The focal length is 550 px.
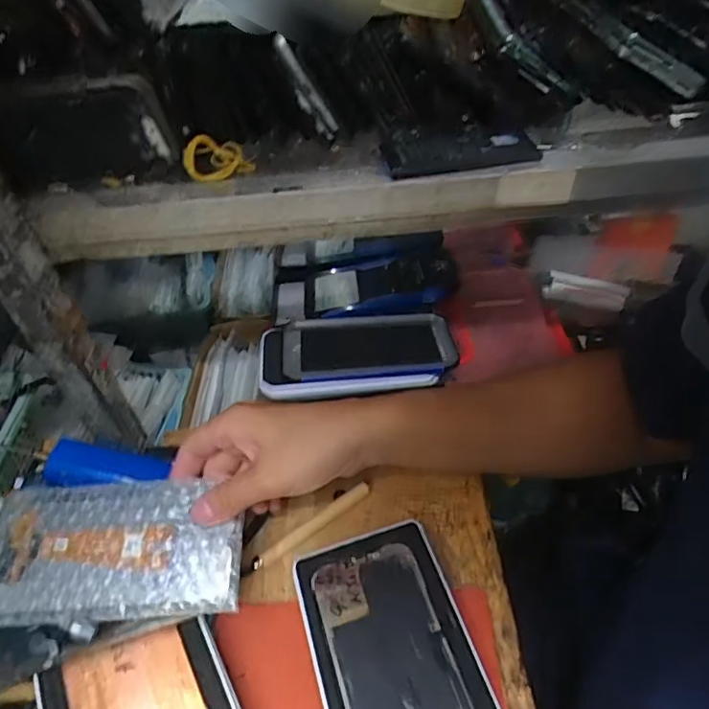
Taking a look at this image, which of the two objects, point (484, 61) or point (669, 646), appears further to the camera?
point (484, 61)

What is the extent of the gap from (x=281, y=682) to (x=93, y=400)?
0.825 ft

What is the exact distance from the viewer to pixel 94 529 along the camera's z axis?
0.376 meters

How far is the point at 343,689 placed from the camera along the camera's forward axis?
346 millimetres

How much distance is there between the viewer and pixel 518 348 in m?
0.609

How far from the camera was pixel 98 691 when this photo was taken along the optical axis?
12.90 inches

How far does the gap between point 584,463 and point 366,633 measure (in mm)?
202

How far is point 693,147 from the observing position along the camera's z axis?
344mm

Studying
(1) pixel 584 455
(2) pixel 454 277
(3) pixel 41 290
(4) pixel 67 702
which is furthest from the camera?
(2) pixel 454 277

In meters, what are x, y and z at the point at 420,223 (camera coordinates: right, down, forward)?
(0.045, -0.090, 0.376)

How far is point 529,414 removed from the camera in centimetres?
40.0

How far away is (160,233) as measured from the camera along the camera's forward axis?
37.4 cm

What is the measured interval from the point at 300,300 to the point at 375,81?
325mm

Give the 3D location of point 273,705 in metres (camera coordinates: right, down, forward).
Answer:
(-0.052, 0.224, 0.350)

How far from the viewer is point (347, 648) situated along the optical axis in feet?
1.187

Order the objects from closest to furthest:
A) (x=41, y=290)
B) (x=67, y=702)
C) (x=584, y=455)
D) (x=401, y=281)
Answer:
(x=67, y=702) → (x=41, y=290) → (x=584, y=455) → (x=401, y=281)

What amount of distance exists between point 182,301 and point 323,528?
0.480m

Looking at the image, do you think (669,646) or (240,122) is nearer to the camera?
(669,646)

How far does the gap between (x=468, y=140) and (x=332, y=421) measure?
0.209 m

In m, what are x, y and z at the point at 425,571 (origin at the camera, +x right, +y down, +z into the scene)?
(0.051, 0.154, 0.389)

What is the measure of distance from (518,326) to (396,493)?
273 millimetres

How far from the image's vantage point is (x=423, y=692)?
1.115 ft

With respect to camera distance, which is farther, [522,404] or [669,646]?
[522,404]
